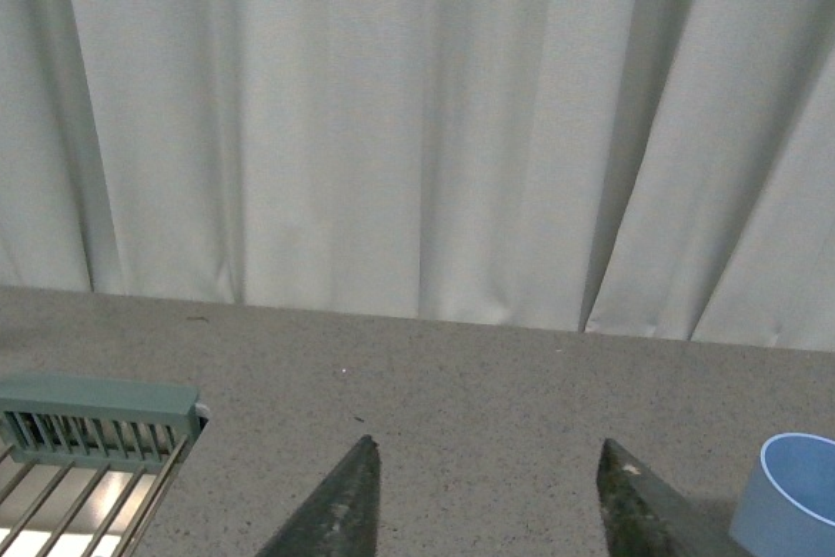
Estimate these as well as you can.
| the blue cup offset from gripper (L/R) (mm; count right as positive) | 209 |
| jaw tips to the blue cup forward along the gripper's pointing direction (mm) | 149 |
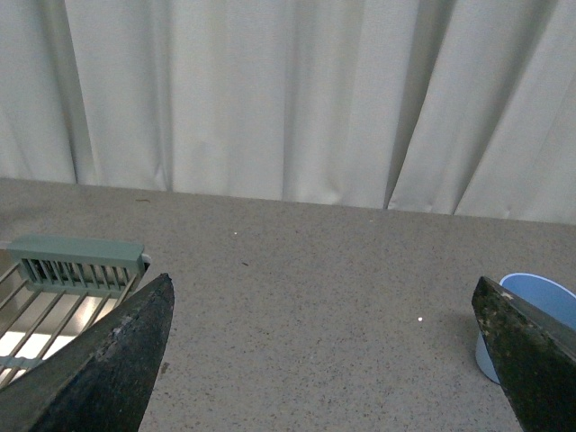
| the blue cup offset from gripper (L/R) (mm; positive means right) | 259 |
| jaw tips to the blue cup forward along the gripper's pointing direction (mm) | 199 |
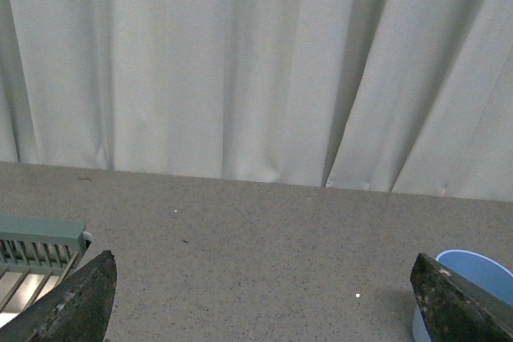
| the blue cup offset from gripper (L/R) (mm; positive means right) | 246 |
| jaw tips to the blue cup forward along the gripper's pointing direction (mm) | 207 |
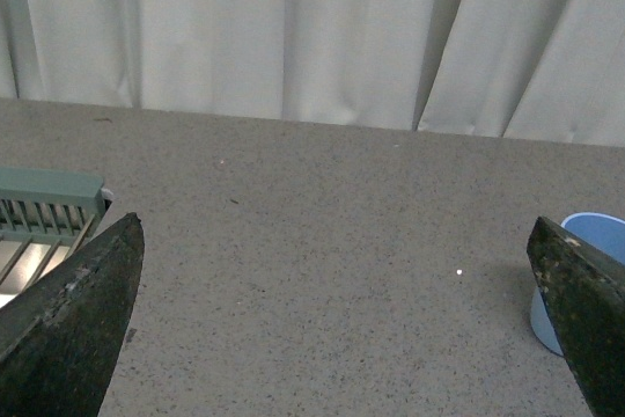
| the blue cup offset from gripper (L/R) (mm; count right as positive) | 250 |
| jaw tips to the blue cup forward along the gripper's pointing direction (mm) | 206 |
